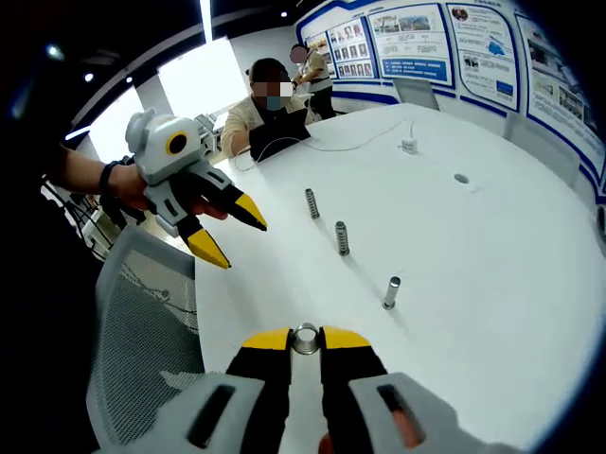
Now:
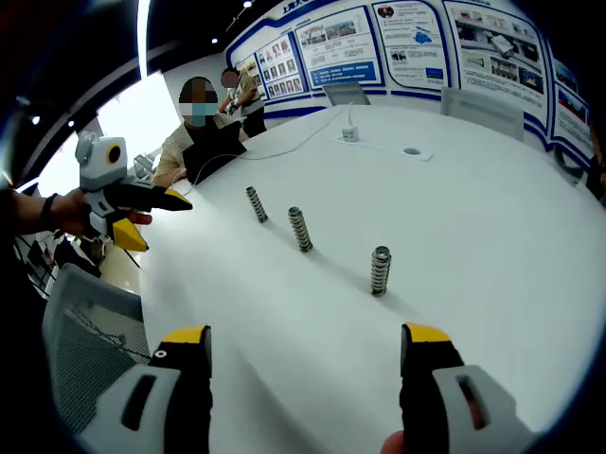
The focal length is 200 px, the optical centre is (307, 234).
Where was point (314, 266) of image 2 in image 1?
[348, 269]
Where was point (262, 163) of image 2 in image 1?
[324, 155]
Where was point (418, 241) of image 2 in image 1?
[435, 272]
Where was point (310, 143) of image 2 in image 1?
[371, 144]
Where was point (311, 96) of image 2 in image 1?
[380, 83]
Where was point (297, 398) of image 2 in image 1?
[304, 365]
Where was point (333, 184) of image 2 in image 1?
[382, 197]
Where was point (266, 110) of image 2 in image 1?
[334, 88]
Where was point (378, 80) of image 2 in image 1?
[448, 82]
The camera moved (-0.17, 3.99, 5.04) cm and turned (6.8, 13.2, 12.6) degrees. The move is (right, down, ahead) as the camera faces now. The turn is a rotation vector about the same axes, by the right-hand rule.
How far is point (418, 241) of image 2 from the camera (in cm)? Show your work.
Same point in image 1: (435, 272)
Lens distortion: too large to triangulate
Depth ≈ 20.8 cm
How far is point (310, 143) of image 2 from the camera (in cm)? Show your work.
Same point in image 1: (371, 144)
Lens distortion: too large to triangulate
Depth ≈ 53.5 cm
